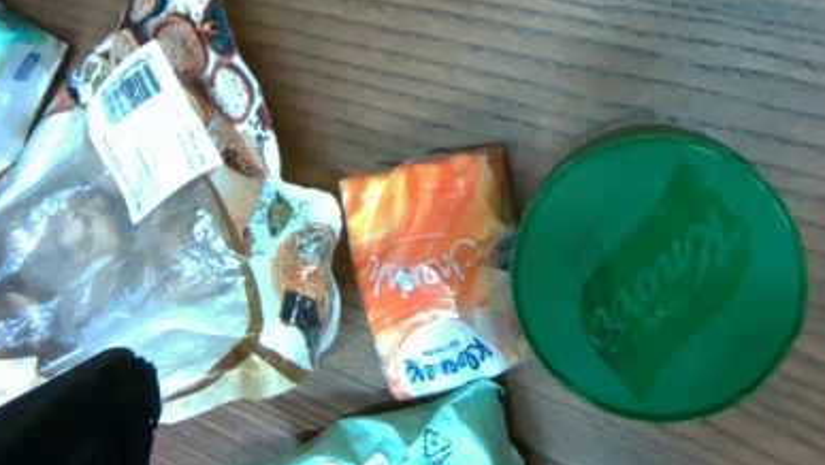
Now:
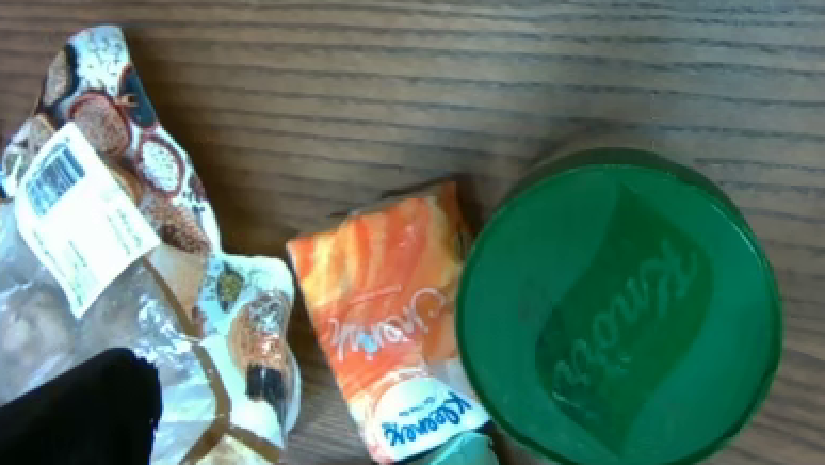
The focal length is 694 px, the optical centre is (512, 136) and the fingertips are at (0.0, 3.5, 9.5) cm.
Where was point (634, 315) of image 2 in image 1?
[675, 274]
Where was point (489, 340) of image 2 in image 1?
[538, 281]
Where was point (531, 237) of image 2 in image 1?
[589, 194]
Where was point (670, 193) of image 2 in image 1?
[723, 168]
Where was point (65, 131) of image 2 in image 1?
[147, 47]
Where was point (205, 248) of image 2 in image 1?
[261, 175]
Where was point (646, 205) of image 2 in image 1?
[700, 177]
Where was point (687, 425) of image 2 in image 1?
[709, 378]
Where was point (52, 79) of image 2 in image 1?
out of view
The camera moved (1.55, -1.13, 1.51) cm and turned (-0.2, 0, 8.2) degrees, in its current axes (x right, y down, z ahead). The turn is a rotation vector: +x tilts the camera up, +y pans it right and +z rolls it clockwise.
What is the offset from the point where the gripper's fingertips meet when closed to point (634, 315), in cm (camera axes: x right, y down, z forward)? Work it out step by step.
In image 1: (675, 274)
Lens distortion: small
Without the rotation = (675, 274) rotated by (0.2, 0, -8.2) degrees = (693, 247)
Disparity in y = 247 - 315 = -68 px
Pixels from centre = 247 - 136 = 111 px
Depth = (focal length × move down - pixels from centre × move ahead) / disparity = (694 × (-1.13) - 111 × 1.51) / (-68) = (-784.22 - 167.61) / (-68) = -951.83 / (-68) = 14.0 cm
Right of the camera = (x - centre x) × depth / focal length = (634 - 512) × 14.0 / 694 = 2.5 cm
Down from the camera = (y - centre y) × depth / focal length = (315 - 136) × 14.0 / 694 = 3.6 cm
From the fingertips = (right, down, depth) - fingertips = (2.5, 3.6, 14.0) - (0.0, 3.5, 9.5) = (2.5, 0.1, 4.5) cm
Between the fingers? no
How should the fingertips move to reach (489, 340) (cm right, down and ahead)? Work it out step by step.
In image 1: (538, 281)
Lens distortion: small
Without the rotation = (538, 281) rotated by (0.2, 0, -8.2) degrees = (558, 273)
Disparity in x = 558 - 489 = 69 px
Pixels from centre = 558 - 512 = 46 px
Depth = (focal length × move right - pixels from centre × move ahead) / disparity = (694 × 1.55 - 46 × 1.51) / 69 = (1075.7 - 69.46) / 69 = 1006.24 / 69 = 14.6 cm
Right of the camera = (x - centre x) × depth / focal length = (489 - 512) × 14.6 / 694 = -0.5 cm
Down from the camera = (y - centre y) × depth / focal length = (340 - 136) × 14.6 / 694 = 4.3 cm
From the fingertips = (right, down, depth) - fingertips = (-0.5, 4.3, 14.6) - (0.0, 3.5, 9.5) = (-0.5, 0.8, 5.1) cm
Between the fingers? no
